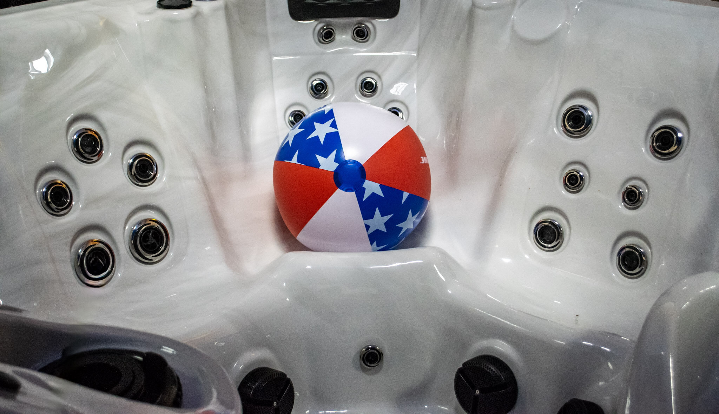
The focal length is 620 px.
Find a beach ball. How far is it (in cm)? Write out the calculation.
Location: (351, 178)
Opposite edges: (272, 177), (429, 180)
Size in the image = sqrt((429 - 272)**2 + (180 - 177)**2) = 157 px
Actual size ~ 34.0 cm
Depth = focal length * actual size / size in the image = 620 * 34.0 / 157 = 134.3 cm
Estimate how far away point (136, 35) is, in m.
1.42
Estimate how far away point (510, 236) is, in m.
1.52
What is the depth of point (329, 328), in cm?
128.7
